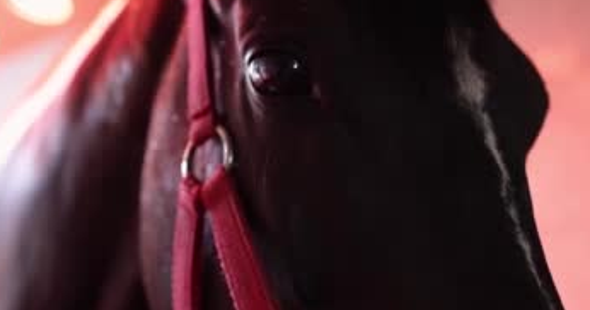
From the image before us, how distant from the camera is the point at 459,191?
452 mm

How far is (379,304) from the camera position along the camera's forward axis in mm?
448

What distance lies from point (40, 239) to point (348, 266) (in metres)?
0.27

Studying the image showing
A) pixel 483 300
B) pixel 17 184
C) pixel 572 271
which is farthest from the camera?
pixel 572 271

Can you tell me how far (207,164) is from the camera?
0.52 m

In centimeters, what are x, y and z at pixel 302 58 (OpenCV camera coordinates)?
(0, -5, 48)

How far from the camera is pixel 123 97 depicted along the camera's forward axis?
2.00 feet

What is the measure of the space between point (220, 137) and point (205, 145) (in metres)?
0.01

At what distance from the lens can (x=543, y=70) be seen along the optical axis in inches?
47.3

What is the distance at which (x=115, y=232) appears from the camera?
0.60 metres

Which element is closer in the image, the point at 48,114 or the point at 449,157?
the point at 449,157

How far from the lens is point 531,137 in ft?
1.78

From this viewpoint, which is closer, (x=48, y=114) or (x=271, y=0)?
(x=271, y=0)

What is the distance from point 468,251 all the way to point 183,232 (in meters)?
0.18

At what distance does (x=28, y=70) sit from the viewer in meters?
2.12

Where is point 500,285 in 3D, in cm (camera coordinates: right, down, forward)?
(10, 6, 43)

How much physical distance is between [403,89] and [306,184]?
0.24 feet

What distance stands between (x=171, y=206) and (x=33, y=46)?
164 centimetres

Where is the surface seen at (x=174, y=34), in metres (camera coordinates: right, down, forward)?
(-0.08, -0.08, 0.60)

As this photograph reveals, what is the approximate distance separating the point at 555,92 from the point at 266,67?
78 centimetres

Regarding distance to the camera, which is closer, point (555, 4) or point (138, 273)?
point (138, 273)

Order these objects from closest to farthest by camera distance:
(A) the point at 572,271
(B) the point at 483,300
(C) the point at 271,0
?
(B) the point at 483,300
(C) the point at 271,0
(A) the point at 572,271

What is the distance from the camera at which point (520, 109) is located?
53cm
